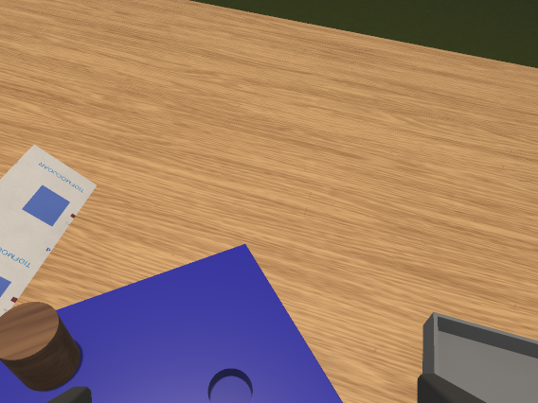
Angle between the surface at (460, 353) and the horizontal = 0 deg
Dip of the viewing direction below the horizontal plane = 44 deg
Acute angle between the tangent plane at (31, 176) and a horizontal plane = 38 deg
